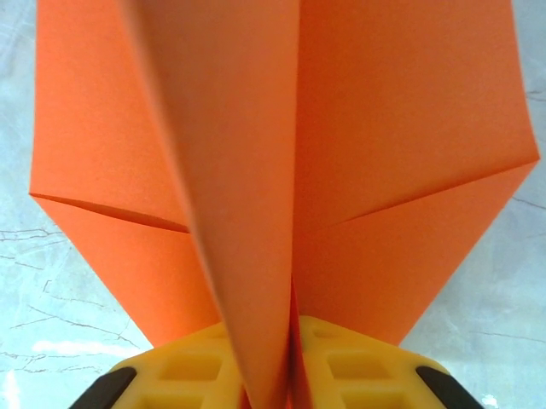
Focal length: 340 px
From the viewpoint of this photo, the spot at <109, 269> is 8.5 cm away.
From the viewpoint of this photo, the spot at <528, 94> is 6.8 cm away.
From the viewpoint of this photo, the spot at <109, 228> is 8.1 cm away.
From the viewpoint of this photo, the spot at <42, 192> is 7.9 cm away.
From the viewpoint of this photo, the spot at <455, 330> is 8.9 cm away.
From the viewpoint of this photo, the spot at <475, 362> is 9.2 cm away.
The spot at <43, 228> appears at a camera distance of 8.9 cm.
